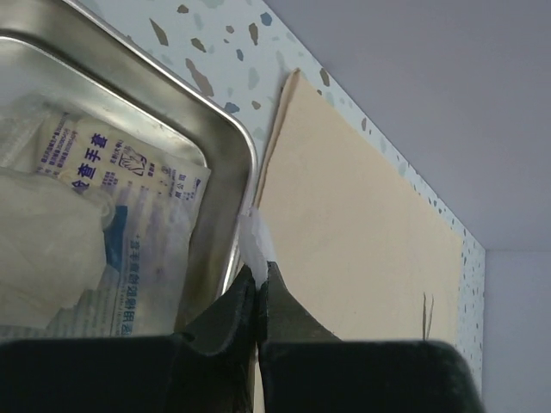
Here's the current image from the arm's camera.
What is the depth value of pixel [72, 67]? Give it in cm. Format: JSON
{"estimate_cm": 18.2}

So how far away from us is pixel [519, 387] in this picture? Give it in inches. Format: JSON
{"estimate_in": 31.8}

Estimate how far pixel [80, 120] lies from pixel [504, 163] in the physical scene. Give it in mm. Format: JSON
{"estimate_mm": 549}

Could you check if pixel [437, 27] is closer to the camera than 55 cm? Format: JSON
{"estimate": true}

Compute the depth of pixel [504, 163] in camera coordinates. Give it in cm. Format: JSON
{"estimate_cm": 50.0}

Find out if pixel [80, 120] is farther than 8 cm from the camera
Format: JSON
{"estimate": true}

